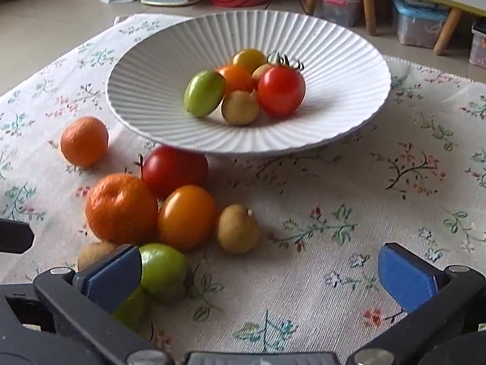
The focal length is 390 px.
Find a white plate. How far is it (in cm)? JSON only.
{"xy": [347, 73], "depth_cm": 28.5}
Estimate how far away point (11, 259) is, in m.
0.195
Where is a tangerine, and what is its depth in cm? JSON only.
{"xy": [121, 209], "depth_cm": 18.8}
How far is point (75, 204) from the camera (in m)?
0.229
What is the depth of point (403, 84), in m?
0.317
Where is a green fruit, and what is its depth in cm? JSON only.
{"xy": [206, 87], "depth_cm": 25.5}
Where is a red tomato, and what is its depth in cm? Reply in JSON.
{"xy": [281, 90], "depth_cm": 25.6}
